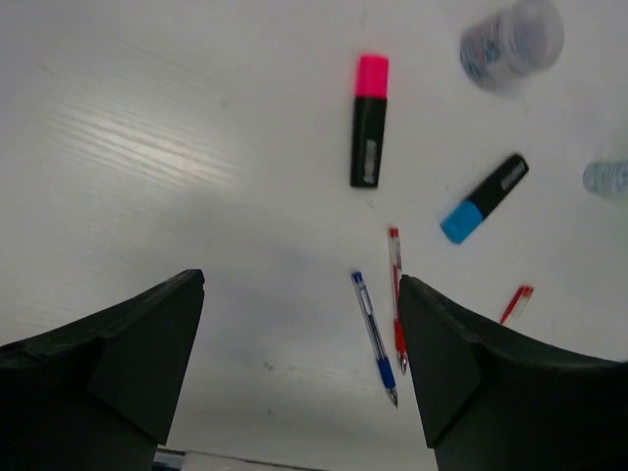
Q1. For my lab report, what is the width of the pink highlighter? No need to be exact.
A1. 24 mm

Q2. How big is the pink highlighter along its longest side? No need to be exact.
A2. 103 mm

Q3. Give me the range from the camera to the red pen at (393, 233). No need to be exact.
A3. 338 mm

